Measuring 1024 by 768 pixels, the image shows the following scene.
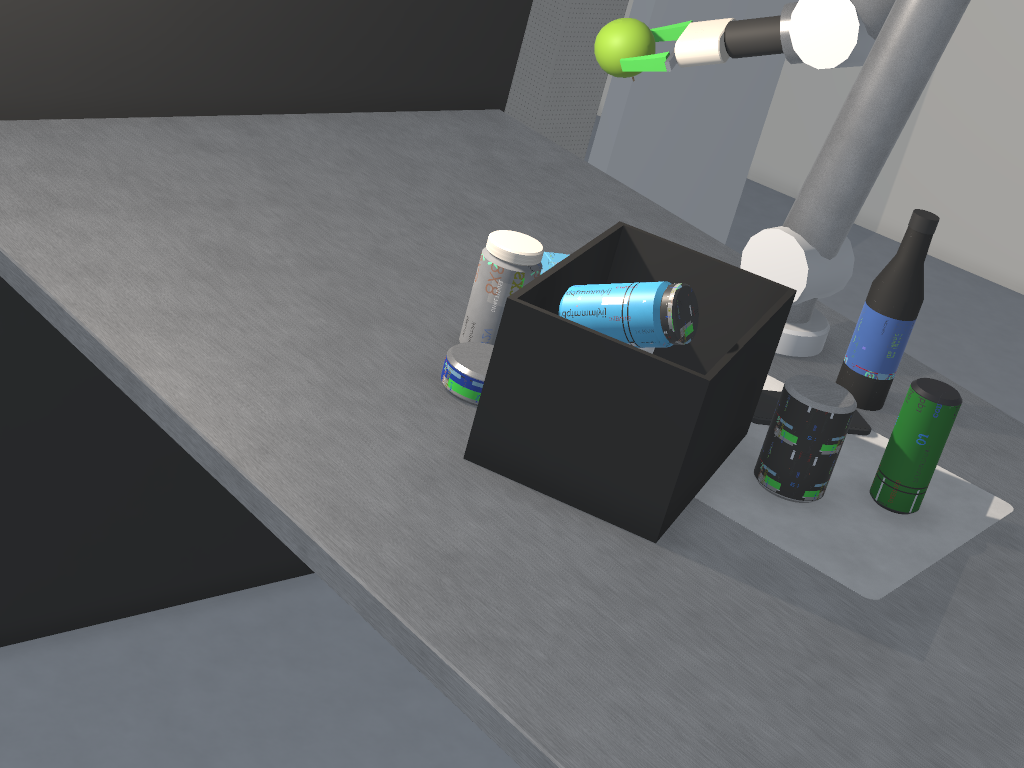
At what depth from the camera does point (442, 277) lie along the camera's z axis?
2.067 meters

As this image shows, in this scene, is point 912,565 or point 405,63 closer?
point 912,565

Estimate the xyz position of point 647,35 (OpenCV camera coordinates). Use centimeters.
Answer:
(16.7, -43.0, 220.6)

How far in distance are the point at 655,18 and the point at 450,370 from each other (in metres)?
2.243

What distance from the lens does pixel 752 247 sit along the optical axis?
209.9 cm

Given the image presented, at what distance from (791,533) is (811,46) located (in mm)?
653

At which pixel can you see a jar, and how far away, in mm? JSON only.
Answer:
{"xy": [635, 311], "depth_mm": 1628}

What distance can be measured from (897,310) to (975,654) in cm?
49.7

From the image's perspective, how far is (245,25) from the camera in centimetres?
232.8

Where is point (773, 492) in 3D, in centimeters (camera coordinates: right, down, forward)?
(26.0, 10.8, 177.4)

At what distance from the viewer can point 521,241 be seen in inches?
73.39

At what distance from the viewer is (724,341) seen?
1.861 m

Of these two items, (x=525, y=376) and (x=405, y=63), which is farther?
(x=405, y=63)

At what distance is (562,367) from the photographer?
1.613 metres

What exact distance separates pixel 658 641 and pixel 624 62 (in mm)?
933

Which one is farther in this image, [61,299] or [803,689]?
[61,299]

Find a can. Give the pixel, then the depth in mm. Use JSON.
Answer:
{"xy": [804, 438], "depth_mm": 1743}

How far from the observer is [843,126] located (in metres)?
2.010

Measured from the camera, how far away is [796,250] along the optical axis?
2059mm
